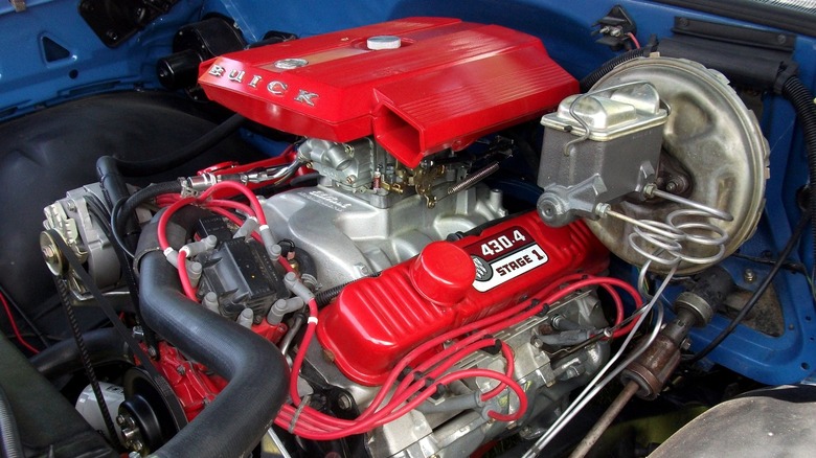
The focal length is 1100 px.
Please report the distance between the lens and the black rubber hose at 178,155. 144.0 centimetres
